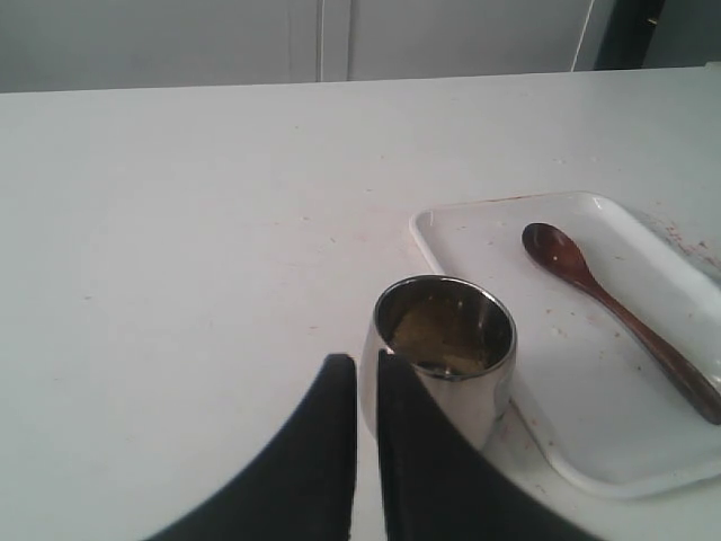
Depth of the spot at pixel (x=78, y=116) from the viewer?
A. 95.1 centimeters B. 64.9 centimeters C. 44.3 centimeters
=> B.
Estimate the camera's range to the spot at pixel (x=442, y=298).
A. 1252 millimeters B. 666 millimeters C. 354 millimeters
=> C.
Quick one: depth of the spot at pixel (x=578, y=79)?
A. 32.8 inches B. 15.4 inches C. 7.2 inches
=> A.
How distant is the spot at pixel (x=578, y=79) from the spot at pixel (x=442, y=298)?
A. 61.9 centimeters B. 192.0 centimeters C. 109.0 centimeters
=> A.
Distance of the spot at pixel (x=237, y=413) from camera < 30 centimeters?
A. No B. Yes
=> A.
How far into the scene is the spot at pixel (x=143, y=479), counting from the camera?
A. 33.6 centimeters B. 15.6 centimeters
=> A.
